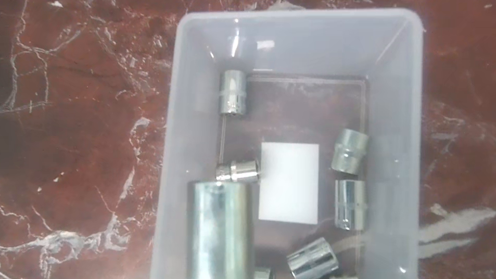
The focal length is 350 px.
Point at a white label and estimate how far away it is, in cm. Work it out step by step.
Pixel: (288, 181)
Opposite edges: (259, 182), (318, 184)
Apparent size = √((318 - 259)² + (184 - 182)²) = 59 px
Real size ≈ 3.6 cm
Depth = focal length · real size / apparent size = 350 · 3.6 / 59 = 21.4 cm
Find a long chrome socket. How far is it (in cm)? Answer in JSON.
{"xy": [220, 246], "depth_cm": 8.1}
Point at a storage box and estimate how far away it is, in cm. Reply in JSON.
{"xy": [168, 144], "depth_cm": 16.5}
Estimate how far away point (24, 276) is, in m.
0.256
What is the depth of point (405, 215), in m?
0.143
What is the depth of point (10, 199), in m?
0.268
